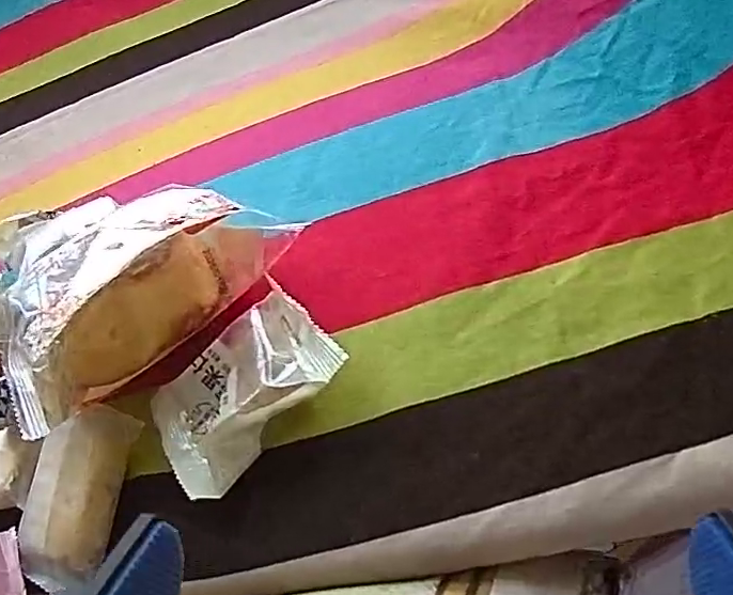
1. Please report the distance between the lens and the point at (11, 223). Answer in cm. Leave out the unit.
33.8
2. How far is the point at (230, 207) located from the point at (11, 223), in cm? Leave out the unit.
16.5
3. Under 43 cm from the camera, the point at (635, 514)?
yep
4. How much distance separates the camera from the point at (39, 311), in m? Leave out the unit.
0.231
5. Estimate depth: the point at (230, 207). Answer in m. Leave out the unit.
0.265
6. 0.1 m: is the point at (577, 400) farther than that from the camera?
yep
